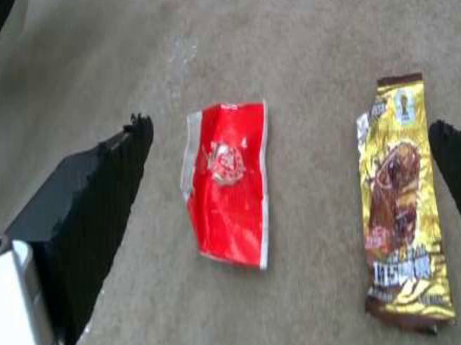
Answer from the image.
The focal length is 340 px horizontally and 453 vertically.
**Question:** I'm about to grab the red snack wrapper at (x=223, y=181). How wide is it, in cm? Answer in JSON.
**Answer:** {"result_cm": 9.5}

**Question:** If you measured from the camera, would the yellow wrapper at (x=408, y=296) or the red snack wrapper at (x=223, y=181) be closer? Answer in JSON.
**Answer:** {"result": "yellow wrapper"}

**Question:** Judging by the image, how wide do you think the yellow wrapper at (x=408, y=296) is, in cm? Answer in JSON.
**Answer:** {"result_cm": 6.9}

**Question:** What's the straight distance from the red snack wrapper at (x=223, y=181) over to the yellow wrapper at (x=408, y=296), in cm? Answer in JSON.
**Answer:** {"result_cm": 19.5}

